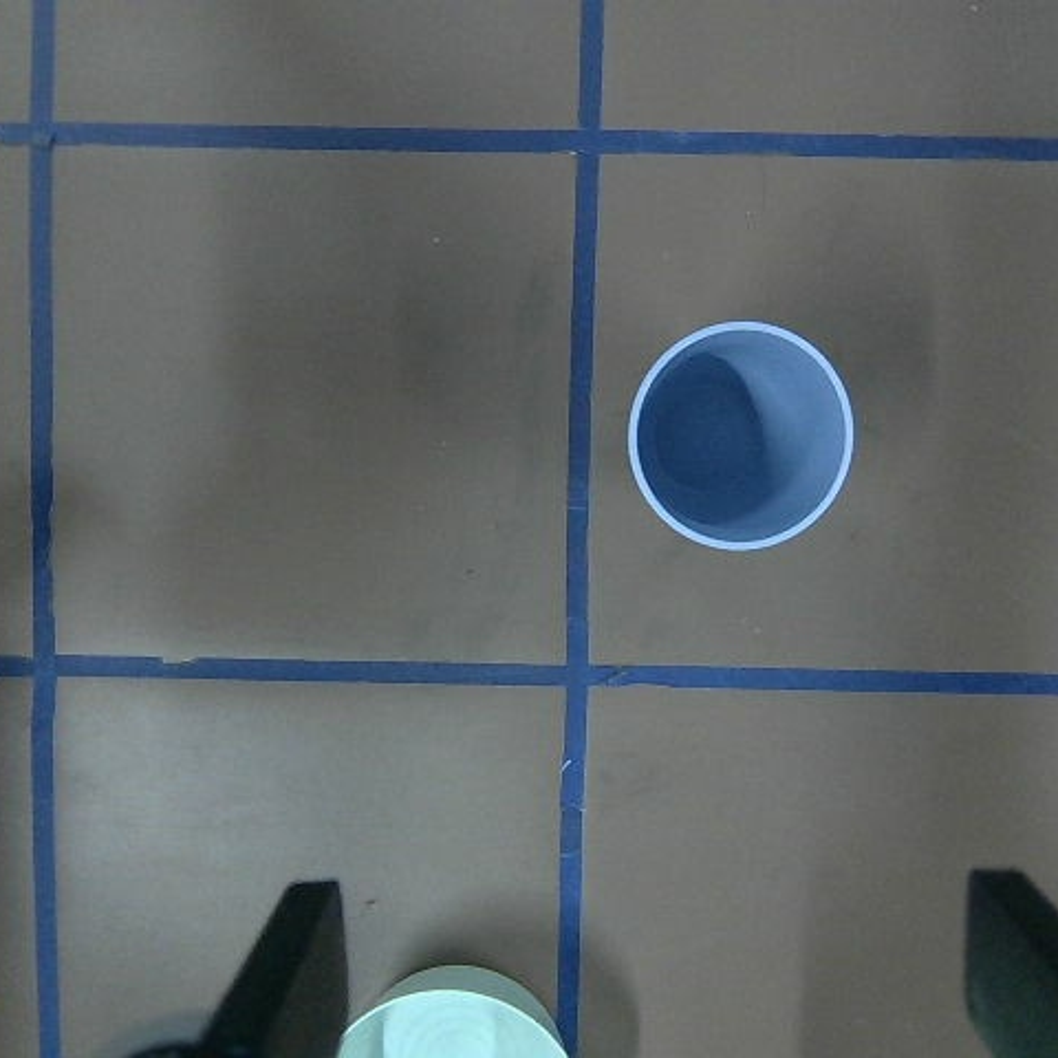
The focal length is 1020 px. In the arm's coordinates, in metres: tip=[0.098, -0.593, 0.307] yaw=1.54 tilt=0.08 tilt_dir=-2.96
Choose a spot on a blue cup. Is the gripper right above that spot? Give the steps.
Blue cup: at (741, 413)
Spot straight below the gripper: (614, 645)
Gap right in the image ~ 0.058 m
Gap up in the image ~ 0.104 m
Image right, in the arm's axes = (cos(yaw), sin(yaw)) = (cos(1.54), sin(1.54)) = (0.031, 1.000)
Image up, in the arm's axes = (-sin(yaw), cos(yaw)) = (-1.000, 0.031)
Move = gap right * image right + gap up * image up = 0.058 * (0.031, 1.000) + 0.104 * (-1.000, 0.031) = (-0.102, 0.061) m
New position = tip + move = (0.098, -0.593) + (-0.102, 0.061) = (-0.004, -0.532) m
Length of the move = sqrt((-0.102)**2 + 0.061**2) = 0.119 m
Lined up (within 0.02 m)? 0.119 >= 0.02, so no
